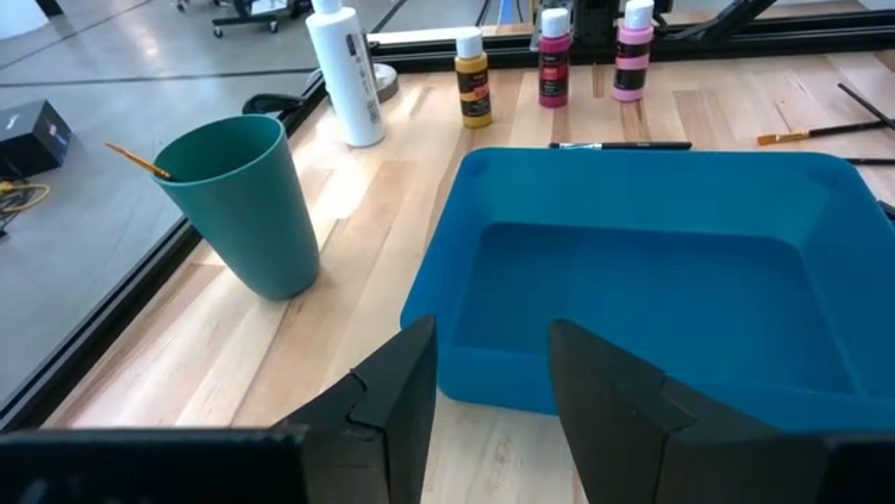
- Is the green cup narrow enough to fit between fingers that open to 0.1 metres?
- yes
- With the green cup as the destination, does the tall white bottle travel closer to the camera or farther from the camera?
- closer
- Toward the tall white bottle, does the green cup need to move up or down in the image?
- up
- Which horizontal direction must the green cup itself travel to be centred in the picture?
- right
